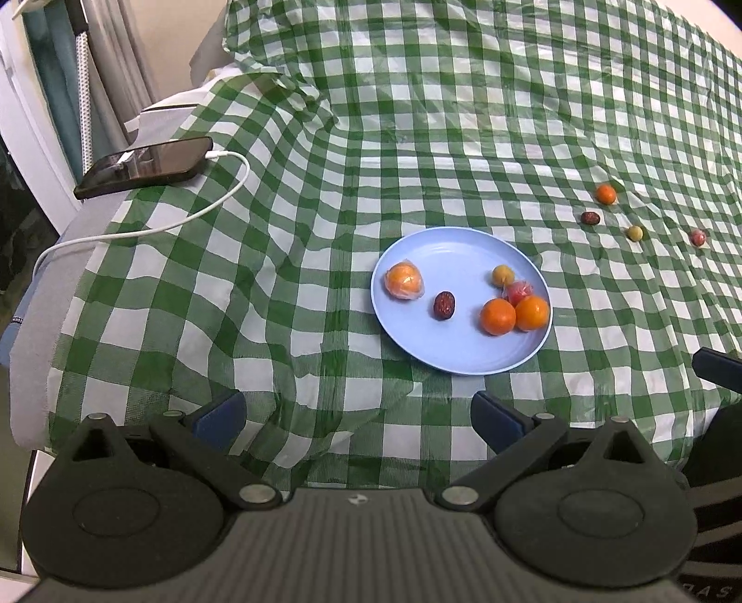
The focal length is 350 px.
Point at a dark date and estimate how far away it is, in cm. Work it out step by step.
Position in the image: (444, 305)
Edges: (444, 291), (444, 320)
Apparent size = 320 - 291 = 29 px
Actual size ≈ 3.0 cm
Depth = focal length · actual size / apparent size = 350 · 3.0 / 29 = 36.2 cm
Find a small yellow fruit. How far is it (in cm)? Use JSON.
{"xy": [502, 275], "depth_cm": 35.8}
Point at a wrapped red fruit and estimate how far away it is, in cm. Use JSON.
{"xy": [520, 291], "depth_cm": 34.1}
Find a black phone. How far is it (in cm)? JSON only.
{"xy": [148, 164], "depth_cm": 27.8}
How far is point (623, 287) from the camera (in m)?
0.358
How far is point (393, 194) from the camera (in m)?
0.483
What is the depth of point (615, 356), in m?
0.298
